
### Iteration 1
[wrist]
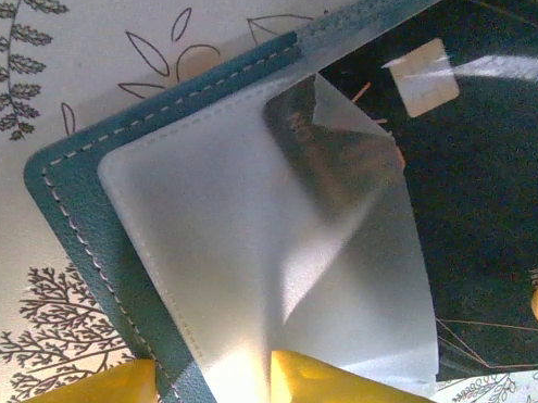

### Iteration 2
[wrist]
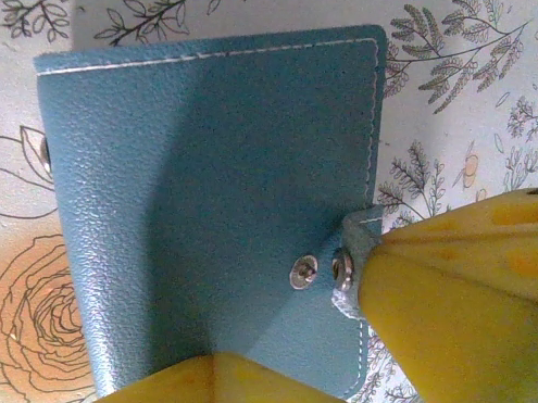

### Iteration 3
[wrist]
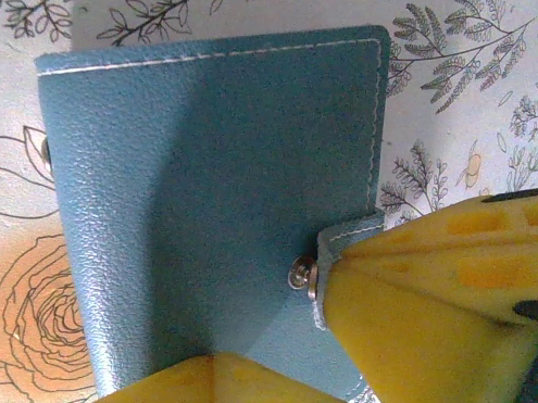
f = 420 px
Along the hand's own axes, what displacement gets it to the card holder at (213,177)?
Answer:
Left 0.0 cm, then up 4.4 cm, then forward 0.7 cm
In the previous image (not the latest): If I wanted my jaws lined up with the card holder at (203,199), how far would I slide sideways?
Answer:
Left 0.2 cm
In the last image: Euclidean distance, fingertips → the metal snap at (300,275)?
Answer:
3.0 cm
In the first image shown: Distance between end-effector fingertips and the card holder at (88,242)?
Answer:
4.1 cm
